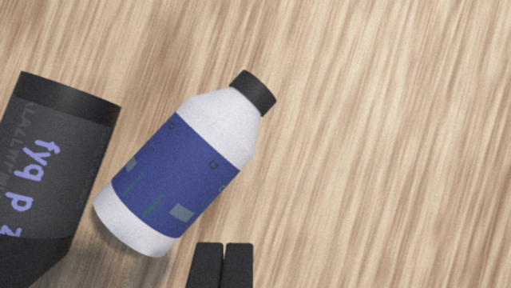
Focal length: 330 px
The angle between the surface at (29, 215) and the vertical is 56 deg.
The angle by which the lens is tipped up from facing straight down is 4 deg.
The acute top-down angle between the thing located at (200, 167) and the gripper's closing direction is 49 deg.
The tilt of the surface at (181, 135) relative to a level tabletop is 19 deg.
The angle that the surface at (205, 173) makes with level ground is 32 deg.
